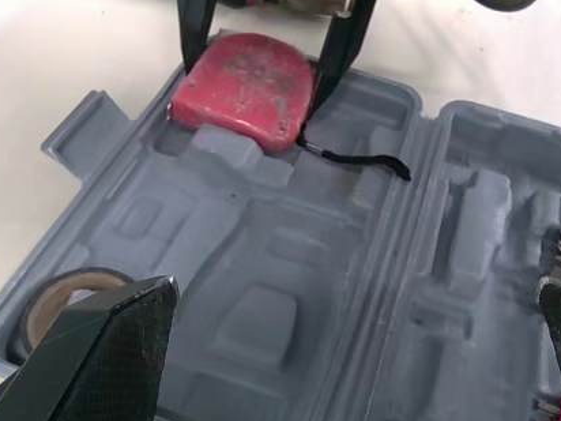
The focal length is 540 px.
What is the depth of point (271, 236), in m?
0.230
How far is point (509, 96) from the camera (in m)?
0.312
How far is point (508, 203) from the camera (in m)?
0.241
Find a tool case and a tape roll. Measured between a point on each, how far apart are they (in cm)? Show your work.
Tool case: at (358, 301), depth ~ 20.6 cm
Tape roll: at (68, 288), depth ~ 20.0 cm
Offset across the image ~ 11.0 cm
Depth offset = 20.6 - 20.0 = 0.6 cm
Straight-line distance = sqrt(offset across the image**2 + depth offset**2) = sqrt(11.0**2 + 0.6**2) = 11.0 cm
